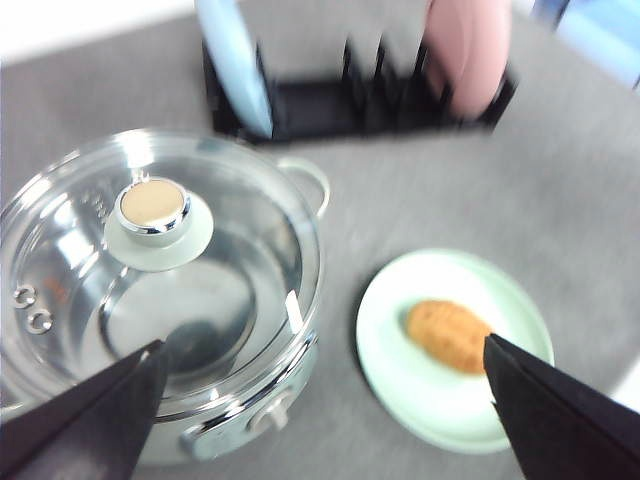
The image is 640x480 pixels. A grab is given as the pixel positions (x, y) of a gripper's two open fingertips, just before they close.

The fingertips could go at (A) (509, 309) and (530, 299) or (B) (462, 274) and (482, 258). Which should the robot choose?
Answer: A

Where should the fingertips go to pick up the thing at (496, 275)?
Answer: [[502, 316], [528, 285]]

